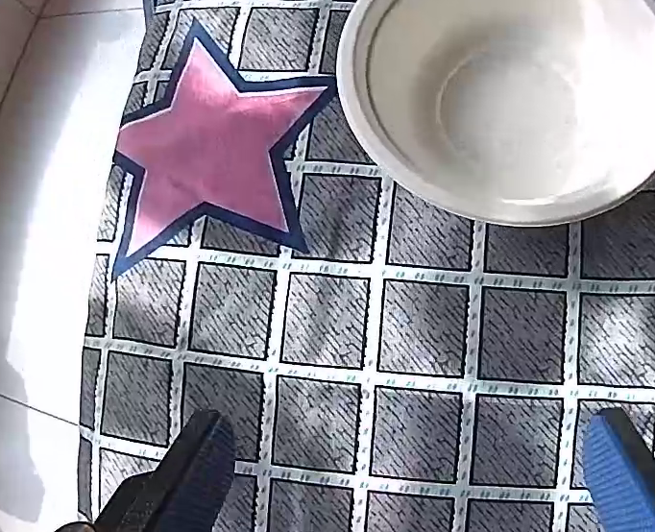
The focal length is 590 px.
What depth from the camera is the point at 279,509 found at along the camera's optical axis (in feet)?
0.799

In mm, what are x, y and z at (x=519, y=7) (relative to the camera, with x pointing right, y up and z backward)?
(87, 123, -248)

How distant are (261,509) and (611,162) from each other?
213 mm

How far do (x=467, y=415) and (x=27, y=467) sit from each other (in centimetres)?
97.7

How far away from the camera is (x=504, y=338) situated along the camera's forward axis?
0.781ft

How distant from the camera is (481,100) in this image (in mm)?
252

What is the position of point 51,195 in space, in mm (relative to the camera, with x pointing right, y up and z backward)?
(-531, 131, -1033)

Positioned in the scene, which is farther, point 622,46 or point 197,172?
point 197,172

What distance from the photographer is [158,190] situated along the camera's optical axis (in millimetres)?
286

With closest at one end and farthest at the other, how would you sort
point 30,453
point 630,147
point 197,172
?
point 630,147
point 197,172
point 30,453

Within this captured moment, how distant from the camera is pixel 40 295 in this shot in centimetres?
99.1

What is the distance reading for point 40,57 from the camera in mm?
1125

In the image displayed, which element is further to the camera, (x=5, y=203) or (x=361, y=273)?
(x=5, y=203)

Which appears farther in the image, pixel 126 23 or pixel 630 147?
pixel 126 23

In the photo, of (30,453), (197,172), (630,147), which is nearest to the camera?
(630,147)

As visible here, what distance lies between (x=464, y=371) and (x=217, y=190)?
142 millimetres

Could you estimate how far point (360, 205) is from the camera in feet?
0.867

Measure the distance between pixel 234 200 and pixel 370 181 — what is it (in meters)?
0.065

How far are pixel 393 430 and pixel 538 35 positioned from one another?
0.192m

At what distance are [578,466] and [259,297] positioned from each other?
0.158 m

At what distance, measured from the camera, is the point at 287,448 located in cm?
24.8

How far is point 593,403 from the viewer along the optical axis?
22.3cm

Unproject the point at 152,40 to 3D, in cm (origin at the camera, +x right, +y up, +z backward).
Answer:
(-10.3, 12.6, -30.8)
